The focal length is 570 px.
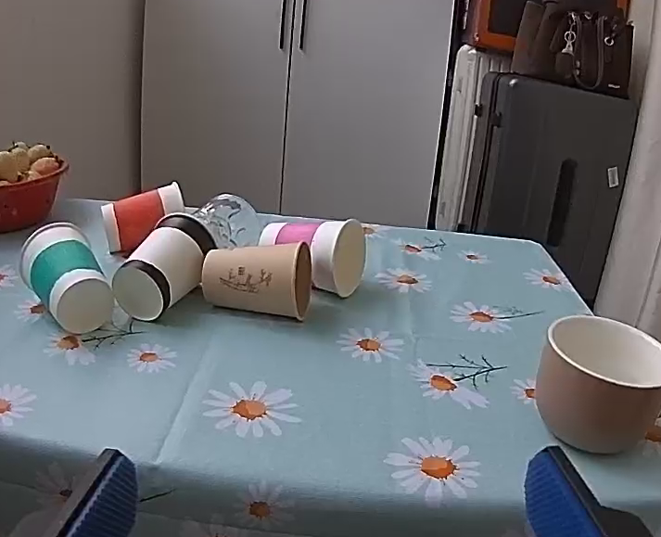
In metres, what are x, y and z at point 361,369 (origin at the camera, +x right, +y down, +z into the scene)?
(0.024, 0.080, 0.446)

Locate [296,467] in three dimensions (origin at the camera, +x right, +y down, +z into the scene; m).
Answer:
(-0.021, 0.121, 0.332)

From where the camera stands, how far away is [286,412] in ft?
1.266

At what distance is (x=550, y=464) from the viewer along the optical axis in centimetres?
10.2

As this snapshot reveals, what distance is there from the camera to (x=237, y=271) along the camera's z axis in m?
0.489

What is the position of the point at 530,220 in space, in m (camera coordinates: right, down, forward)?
(0.511, -0.128, 1.394)

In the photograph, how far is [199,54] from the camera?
177.0cm

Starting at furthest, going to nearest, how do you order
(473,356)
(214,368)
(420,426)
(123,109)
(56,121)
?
(123,109) → (56,121) → (473,356) → (214,368) → (420,426)

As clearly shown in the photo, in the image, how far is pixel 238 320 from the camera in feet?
1.648

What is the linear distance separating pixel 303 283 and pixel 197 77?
4.984 ft

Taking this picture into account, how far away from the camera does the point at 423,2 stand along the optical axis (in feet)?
5.462

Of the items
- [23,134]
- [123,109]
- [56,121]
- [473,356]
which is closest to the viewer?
[473,356]

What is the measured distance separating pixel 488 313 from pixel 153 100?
1.619 m

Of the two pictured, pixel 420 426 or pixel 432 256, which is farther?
pixel 432 256

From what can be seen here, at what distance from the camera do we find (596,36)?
1.240 metres

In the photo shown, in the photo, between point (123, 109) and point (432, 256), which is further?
point (123, 109)

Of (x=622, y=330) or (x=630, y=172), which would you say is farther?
(x=630, y=172)

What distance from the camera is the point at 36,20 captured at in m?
1.161

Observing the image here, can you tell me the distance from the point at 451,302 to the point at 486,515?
28.3 cm

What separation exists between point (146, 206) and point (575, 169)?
3.606 ft

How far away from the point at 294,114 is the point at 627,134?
1.044 m

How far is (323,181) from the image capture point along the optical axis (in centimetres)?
192.1

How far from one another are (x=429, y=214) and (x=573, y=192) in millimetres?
659
